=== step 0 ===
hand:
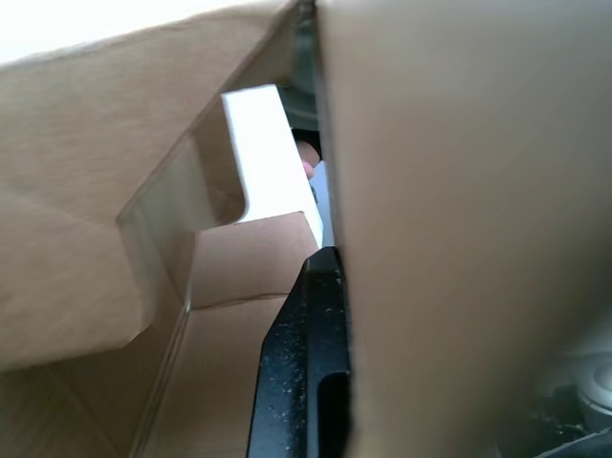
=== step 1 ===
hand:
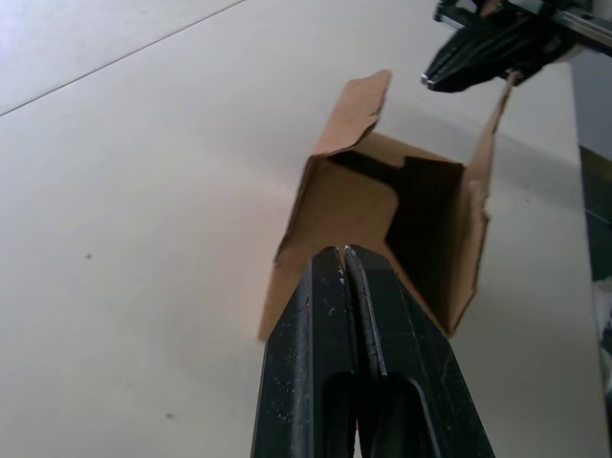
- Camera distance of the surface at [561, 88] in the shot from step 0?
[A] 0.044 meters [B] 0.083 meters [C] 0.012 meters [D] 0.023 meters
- A
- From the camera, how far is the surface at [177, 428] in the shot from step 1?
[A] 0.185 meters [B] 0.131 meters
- B
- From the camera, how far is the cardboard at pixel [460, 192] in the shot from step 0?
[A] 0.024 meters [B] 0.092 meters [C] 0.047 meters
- C
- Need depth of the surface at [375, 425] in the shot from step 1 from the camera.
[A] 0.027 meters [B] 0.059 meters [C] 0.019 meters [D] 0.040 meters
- B
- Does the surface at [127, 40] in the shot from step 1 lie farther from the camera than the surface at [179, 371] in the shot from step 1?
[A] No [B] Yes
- B
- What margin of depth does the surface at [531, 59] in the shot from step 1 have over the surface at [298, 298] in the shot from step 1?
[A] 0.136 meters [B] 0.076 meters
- A
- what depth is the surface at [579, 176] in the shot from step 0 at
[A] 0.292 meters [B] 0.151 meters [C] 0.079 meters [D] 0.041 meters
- D
